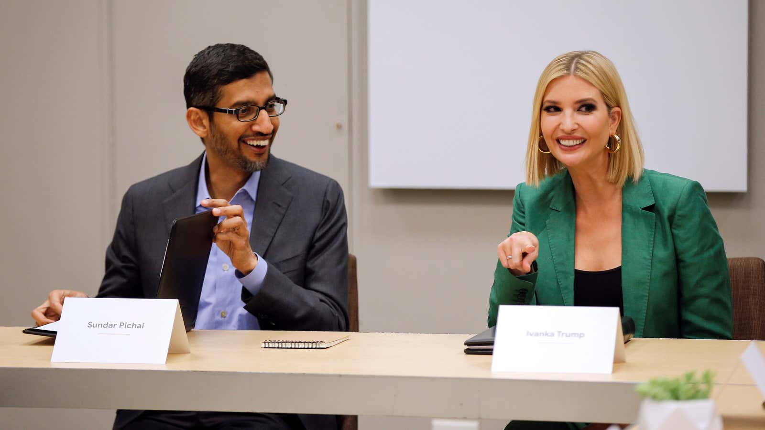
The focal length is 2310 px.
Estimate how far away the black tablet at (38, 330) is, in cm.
417.9
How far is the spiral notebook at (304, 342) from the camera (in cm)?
413.7
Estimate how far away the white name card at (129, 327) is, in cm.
398.5
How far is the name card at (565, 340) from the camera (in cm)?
385.2
